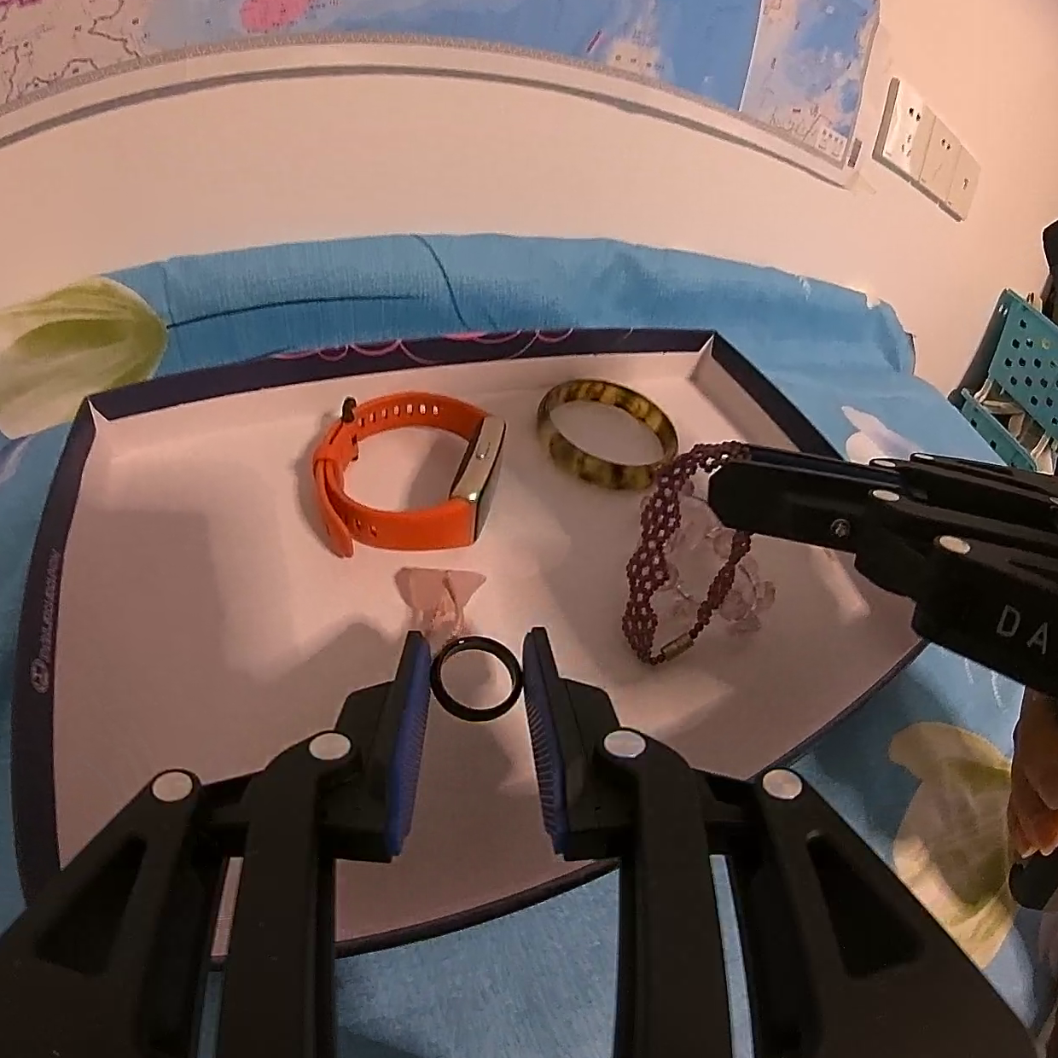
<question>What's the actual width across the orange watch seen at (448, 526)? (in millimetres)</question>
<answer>58 millimetres</answer>
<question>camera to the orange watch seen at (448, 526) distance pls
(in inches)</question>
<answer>6.2 inches</answer>
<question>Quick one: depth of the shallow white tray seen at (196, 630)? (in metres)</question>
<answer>0.136 metres</answer>
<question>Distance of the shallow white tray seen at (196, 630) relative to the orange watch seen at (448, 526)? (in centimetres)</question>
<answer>8.2 centimetres</answer>
